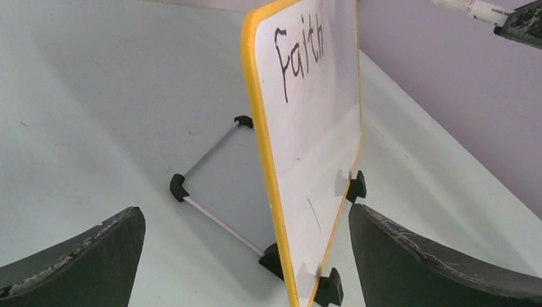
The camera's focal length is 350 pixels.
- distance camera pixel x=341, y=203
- Approximately 38.4 centimetres.
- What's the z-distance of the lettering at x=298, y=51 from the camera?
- The lettering at x=298, y=51 sits about 23.3 centimetres away.
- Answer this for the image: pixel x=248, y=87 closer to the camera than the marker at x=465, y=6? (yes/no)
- Yes.
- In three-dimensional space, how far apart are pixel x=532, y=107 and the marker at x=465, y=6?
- They're about 58.9 centimetres apart.
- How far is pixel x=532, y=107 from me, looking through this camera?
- It's roughly 68.9 centimetres from the lens.
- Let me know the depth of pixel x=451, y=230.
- I'd say 49.1 centimetres.
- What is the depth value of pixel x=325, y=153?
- Roughly 30.8 centimetres.
